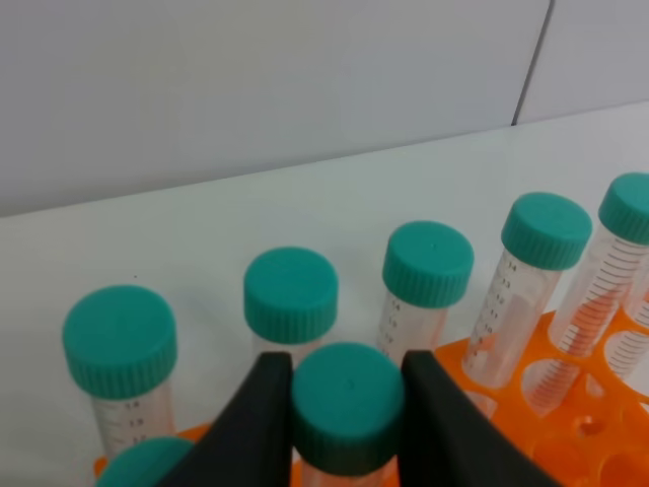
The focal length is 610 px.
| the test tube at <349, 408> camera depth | 10 centimeters |
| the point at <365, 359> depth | 11 centimeters |
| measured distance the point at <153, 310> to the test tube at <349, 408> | 5 centimeters |
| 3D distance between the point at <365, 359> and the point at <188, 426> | 16 centimeters |
